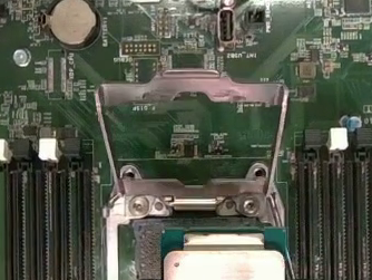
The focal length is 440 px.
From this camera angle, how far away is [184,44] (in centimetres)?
19.0

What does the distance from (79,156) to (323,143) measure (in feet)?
0.33

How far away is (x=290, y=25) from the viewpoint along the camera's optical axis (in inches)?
7.42

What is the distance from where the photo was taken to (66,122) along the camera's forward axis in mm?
193

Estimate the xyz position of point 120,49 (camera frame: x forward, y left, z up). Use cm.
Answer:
(19.2, 2.8, 3.9)

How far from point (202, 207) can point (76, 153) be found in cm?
5.6

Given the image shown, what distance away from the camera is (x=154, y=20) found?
0.19 metres

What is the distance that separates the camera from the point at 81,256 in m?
0.19

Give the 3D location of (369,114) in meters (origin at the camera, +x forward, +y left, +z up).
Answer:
(0.187, -0.079, 0.011)

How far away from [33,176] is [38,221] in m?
0.02

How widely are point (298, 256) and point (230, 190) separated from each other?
41 mm

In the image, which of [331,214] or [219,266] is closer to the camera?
[219,266]

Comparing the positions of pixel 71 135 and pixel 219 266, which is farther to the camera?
pixel 71 135

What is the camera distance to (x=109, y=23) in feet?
0.63

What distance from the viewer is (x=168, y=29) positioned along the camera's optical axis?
19.1cm

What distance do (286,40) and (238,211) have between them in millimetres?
75

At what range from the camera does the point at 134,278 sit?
0.19m

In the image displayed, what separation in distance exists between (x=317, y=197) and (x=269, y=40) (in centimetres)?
7.0

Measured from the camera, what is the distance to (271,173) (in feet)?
0.61

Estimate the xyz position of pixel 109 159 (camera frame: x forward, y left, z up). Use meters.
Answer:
(0.188, 0.032, -0.008)

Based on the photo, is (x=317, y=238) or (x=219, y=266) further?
(x=317, y=238)
